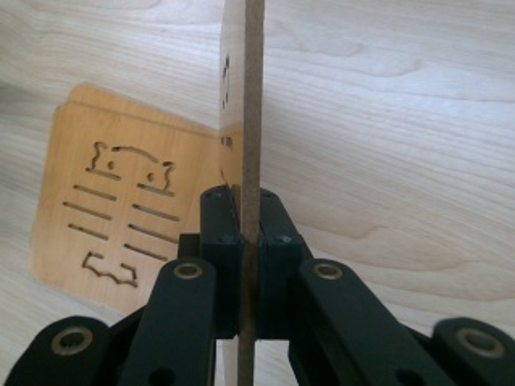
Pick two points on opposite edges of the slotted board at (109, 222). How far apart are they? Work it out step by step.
Actual size ≈ 14.9 cm
Edges: (82, 296), (152, 108)
Apparent size = √((152 − 82)² + (296 − 108)²) = 201 px
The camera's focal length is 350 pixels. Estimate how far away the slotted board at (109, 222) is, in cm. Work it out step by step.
Depth = focal length × actual size ÷ apparent size = 350 × 14.9 ÷ 201 = 25.9 cm
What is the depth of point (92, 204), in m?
0.254
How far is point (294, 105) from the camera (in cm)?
22.0
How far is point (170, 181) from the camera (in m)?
0.239
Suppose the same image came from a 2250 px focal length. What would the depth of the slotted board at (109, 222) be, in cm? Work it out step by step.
Depth = focal length × actual size ÷ apparent size = 2250 × 14.9 ÷ 201 = 166.8 cm
